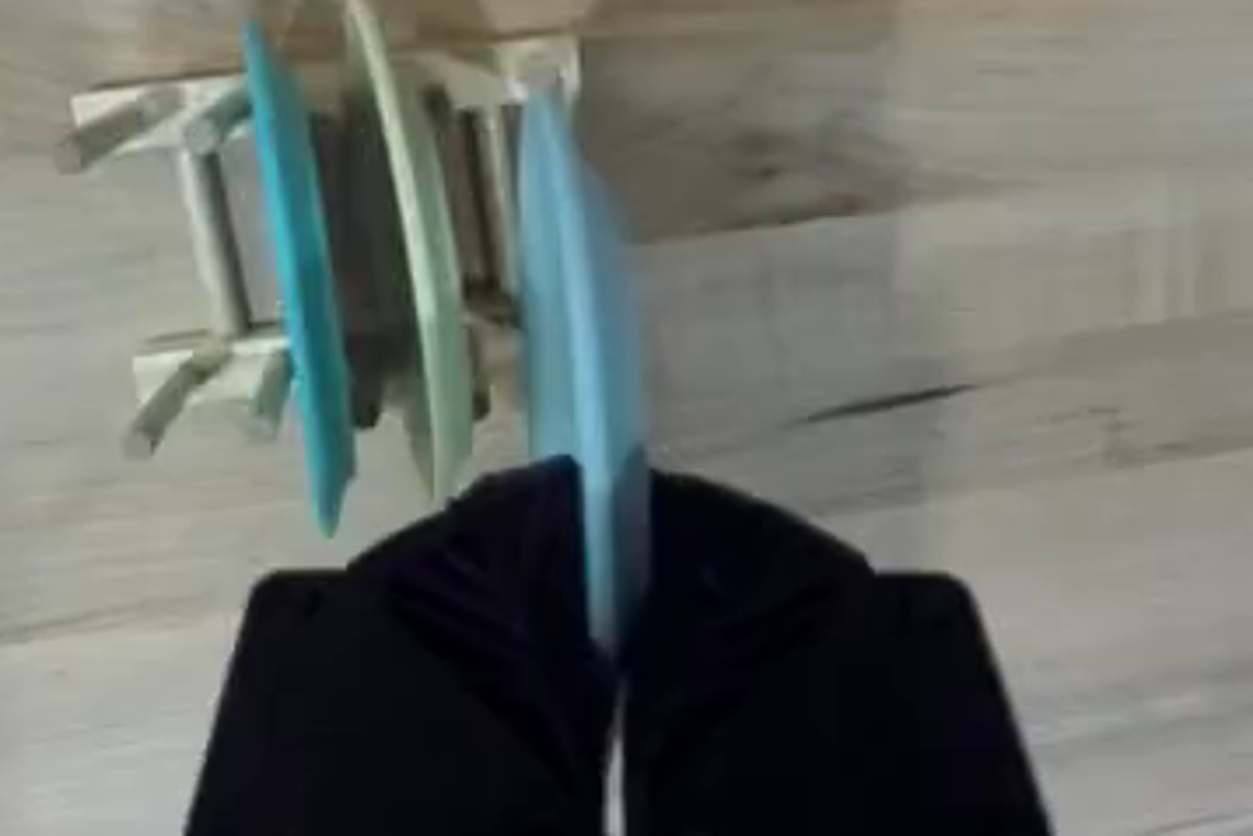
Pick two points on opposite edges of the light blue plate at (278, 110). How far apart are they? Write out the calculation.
Real size ≈ 9.0 cm
Edge pixels: (268, 44), (339, 503)
Size in the image = √((339 − 268)² + (503 − 44)²) = 464 px
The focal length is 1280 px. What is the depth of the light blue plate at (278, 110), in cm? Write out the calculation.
Depth = focal length × real size / size in the image = 1280 × 9.0 / 464 = 24.8 cm
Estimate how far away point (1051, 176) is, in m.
0.364
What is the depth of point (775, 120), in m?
0.350
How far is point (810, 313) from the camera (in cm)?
36.8
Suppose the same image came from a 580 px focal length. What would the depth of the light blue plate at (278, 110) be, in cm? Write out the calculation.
Depth = focal length × real size / size in the image = 580 × 9.0 / 464 = 11.2 cm
